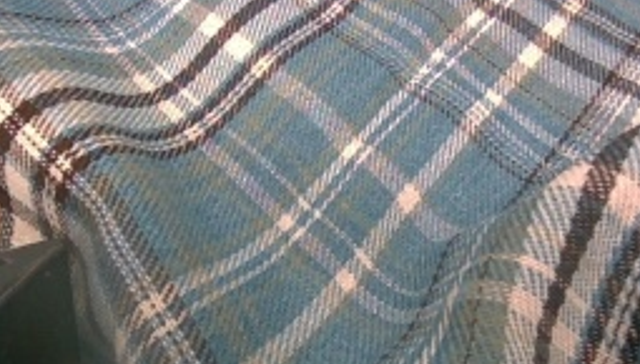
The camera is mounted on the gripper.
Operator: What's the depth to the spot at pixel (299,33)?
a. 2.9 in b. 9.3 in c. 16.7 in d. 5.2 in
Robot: d.
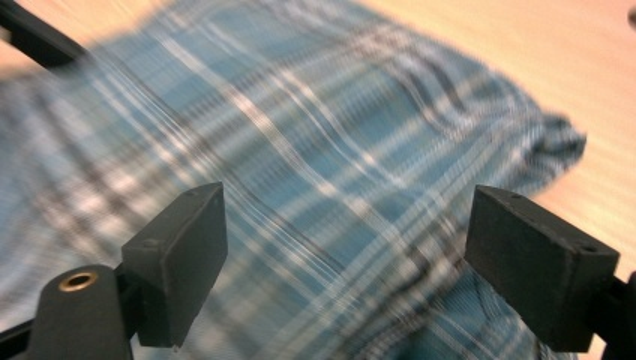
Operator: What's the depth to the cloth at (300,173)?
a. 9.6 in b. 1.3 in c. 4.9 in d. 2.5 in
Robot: c.
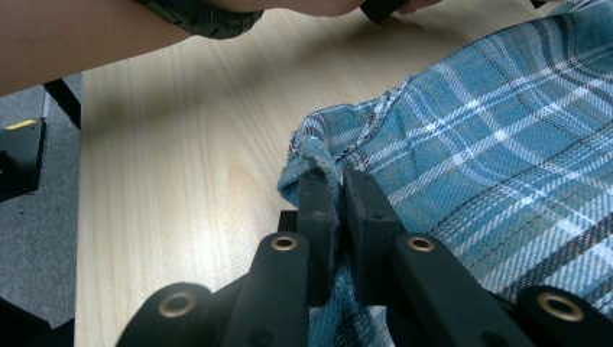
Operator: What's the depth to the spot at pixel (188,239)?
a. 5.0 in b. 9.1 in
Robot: a.
